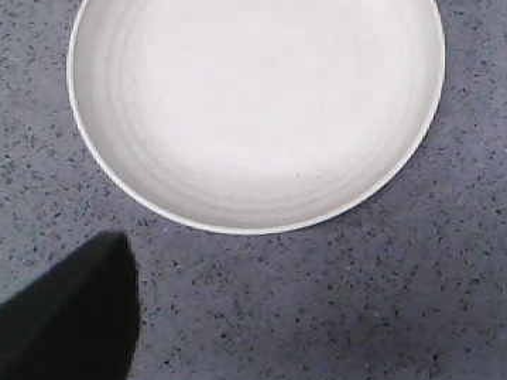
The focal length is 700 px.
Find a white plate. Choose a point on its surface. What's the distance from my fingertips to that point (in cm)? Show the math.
Where the fingertips would meet: at (358, 269), depth ≈ 12.0 cm
White plate: at (257, 47), depth ≈ 38.7 cm
Ahead = object depth − fingertip depth = 38.7 − 12.0 = 26.7 cm
Right of the fingertips ≈ -5.5 cm
Down from the fingertips ≈ -5.6 cm
Total distance = √(ahead² + right² + down²) = √(26.7² + (-5.5)² + (-5.6)²) = 27.8 cm
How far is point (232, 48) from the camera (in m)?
0.386
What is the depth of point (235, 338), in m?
0.337
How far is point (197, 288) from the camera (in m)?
0.345
